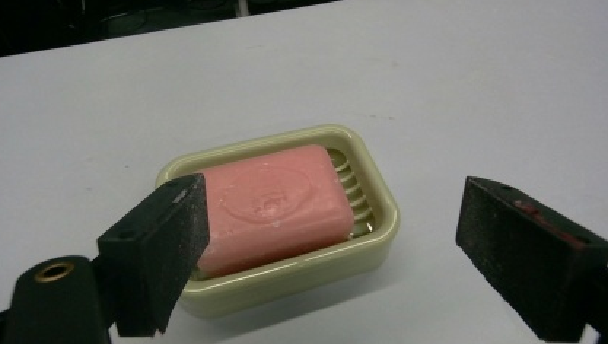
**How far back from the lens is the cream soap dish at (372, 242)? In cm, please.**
around 15.5 cm

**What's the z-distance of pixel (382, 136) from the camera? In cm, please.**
around 23.7 cm

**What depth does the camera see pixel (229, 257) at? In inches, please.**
around 5.7 in

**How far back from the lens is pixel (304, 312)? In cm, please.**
around 16.5 cm

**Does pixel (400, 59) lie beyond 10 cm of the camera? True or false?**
true

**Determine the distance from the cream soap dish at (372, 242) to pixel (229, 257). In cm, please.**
around 6.9 cm

